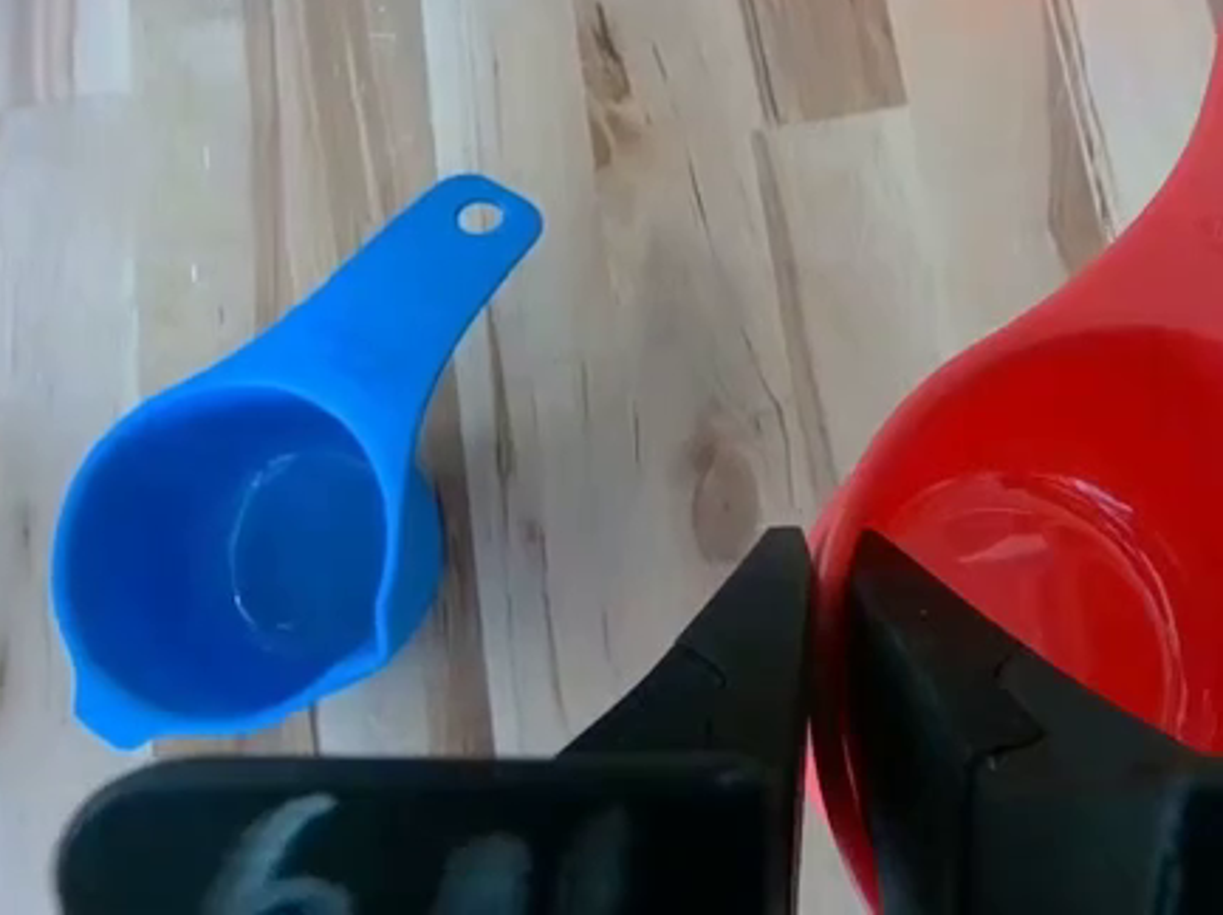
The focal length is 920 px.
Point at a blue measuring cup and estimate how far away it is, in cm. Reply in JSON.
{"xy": [249, 521], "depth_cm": 23.6}
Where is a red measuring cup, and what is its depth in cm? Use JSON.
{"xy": [1167, 475], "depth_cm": 12.2}
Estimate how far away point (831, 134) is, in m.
0.254
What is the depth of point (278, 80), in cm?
26.5
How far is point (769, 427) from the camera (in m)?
0.240
